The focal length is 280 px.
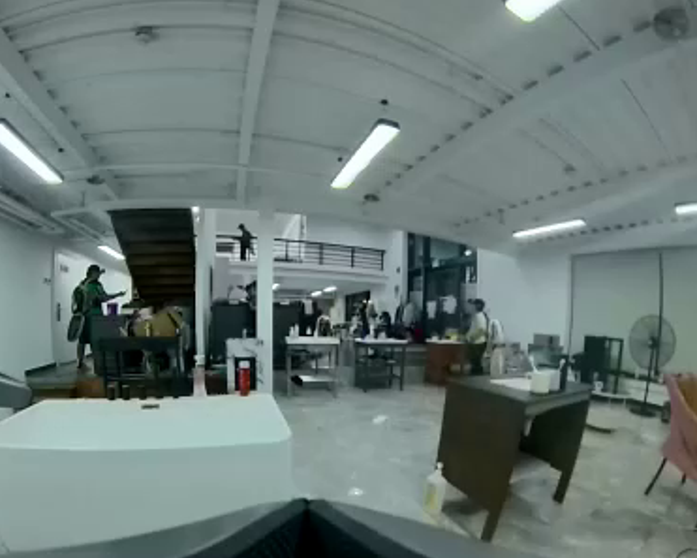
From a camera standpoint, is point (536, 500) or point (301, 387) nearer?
point (536, 500)

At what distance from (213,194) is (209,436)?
357.9 centimetres

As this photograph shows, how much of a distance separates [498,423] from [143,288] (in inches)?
217.92

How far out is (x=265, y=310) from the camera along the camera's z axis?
3.64m

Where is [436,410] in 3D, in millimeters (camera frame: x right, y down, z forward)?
(1122, 1544, 3154)

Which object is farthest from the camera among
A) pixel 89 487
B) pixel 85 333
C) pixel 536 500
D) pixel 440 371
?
pixel 440 371

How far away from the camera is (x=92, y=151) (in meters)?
2.34

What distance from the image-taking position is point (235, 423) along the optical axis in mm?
1070

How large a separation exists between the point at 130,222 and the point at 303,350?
334.8 cm

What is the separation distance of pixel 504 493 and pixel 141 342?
11.940ft

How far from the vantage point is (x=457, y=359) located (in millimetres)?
4777

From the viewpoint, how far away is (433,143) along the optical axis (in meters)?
2.99

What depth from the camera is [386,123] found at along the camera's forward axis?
2.24 meters

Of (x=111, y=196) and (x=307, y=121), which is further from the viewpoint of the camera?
(x=111, y=196)

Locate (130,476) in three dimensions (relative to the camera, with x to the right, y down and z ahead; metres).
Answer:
(-0.811, 0.687, 0.687)

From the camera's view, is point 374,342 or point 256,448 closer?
point 256,448

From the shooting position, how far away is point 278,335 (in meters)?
3.86

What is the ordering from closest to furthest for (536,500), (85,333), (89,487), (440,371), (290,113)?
(89,487)
(536,500)
(290,113)
(85,333)
(440,371)

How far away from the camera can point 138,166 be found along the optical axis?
8.177ft

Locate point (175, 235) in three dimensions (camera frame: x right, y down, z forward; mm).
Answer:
(-2700, -813, 4135)

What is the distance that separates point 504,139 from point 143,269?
543.3cm

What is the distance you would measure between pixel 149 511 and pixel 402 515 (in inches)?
49.65

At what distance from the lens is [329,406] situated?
3123 millimetres
